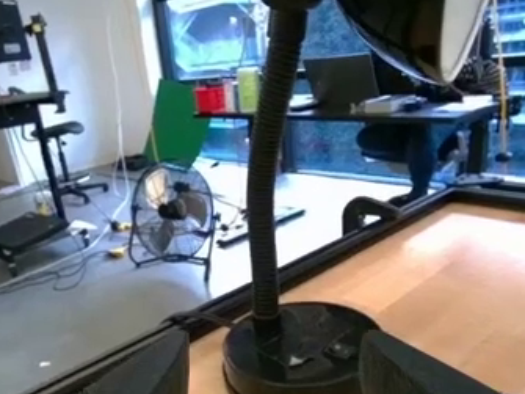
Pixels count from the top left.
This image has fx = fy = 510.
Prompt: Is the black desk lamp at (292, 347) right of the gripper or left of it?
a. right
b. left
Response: a. right

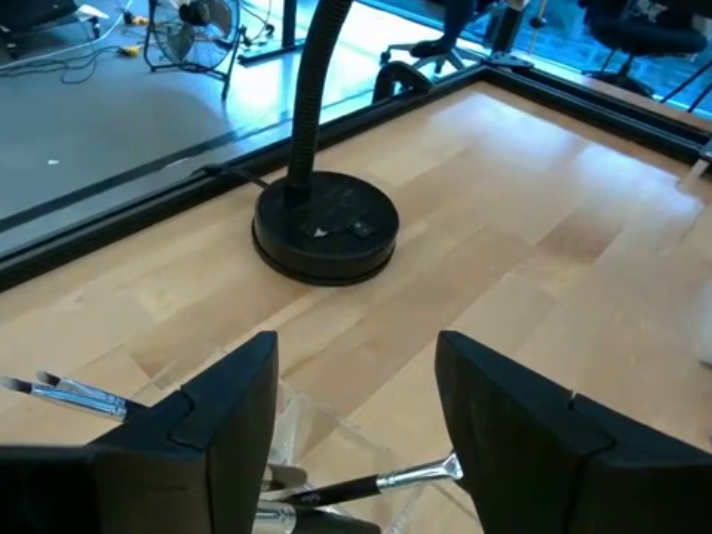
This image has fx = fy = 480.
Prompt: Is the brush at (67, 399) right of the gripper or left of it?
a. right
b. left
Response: b. left

